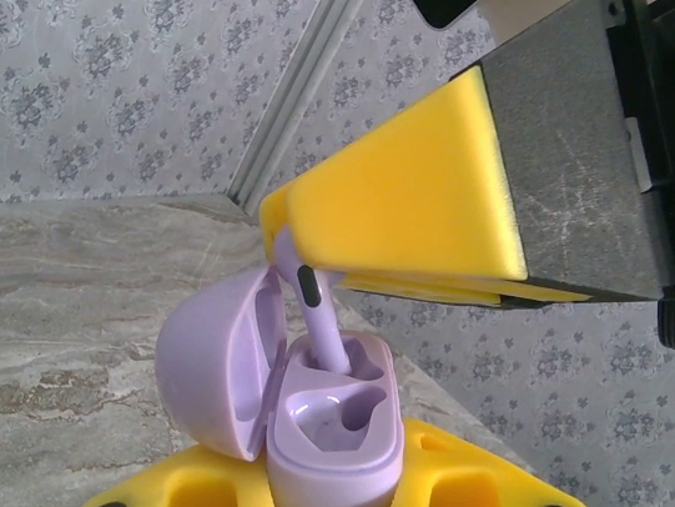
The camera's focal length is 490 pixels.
viewer distance to the charging case at pixel (331,438) - 7.5 centimeters
range the charging case at pixel (331,438) to the spot at pixel (563,14) - 8.1 centimeters
viewer distance to the lilac earbud at pixel (315,317) - 8.7 centimeters
the spot at pixel (332,207) z-depth - 8.5 centimeters
farther item, the spot at pixel (530,324) vs the spot at pixel (55,3) - the spot at pixel (530,324)
the spot at pixel (563,14)/the spot at pixel (362,5) farther from lens - the spot at pixel (362,5)
distance from camera to the spot at pixel (99,25) - 48.2 centimeters
